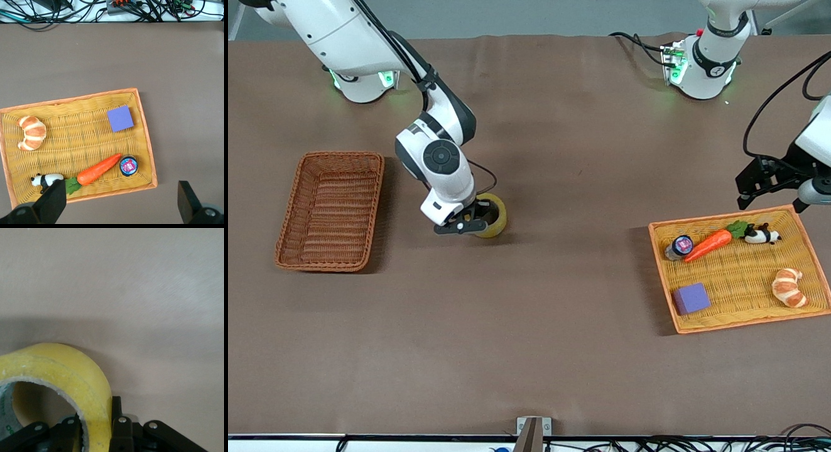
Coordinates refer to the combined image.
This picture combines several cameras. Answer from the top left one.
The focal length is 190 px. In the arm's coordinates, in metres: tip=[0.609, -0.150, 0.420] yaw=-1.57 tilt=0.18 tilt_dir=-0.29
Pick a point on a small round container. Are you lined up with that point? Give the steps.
Small round container: pixel (129, 165)
Going straight down, the gripper lands at: (123, 152)
Gap right in the picture ≈ 0.013 m
Gap up in the picture ≈ -0.028 m
Picture right, in the arm's axes = (cos(yaw), sin(yaw)) = (cos(-1.57), sin(-1.57)) = (0.001, -1.000)
Picture up, in the arm's axes = (-sin(yaw), cos(yaw)) = (1.000, 0.001)
Move = gap right × picture right + gap up × picture up = 0.013 × (0.001, -1.000) + (-0.028) × (1.000, 0.001) = (-0.028, -0.013) m
Goal = tip + move = (0.609, -0.150) + (-0.028, -0.013) = (0.581, -0.163) m
Distance to move = √((-0.028)² + (-0.013)²) = 0.031 m
Lined up (within 0.02 m)? 0.031 ≥ 0.02, so no
